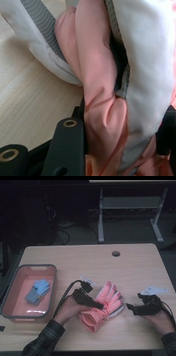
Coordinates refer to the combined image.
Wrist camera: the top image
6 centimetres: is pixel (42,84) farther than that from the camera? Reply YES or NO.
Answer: YES.
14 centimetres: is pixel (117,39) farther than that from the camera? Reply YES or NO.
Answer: NO.
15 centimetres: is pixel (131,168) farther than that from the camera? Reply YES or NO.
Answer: NO.
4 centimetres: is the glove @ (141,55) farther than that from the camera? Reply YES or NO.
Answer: YES.
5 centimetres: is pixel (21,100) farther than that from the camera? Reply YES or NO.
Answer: YES.
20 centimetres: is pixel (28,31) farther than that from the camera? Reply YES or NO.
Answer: NO.
